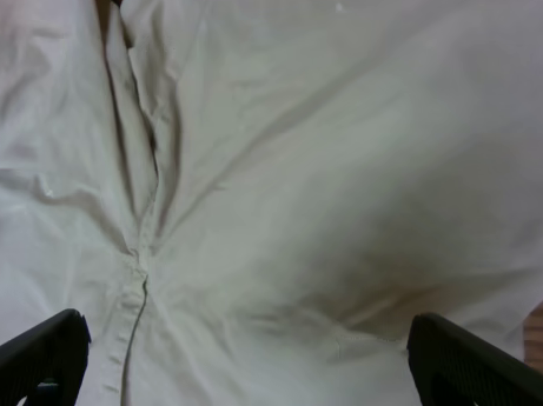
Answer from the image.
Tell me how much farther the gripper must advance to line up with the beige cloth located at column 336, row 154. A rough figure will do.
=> 15 centimeters
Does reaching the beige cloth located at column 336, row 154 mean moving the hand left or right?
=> Right
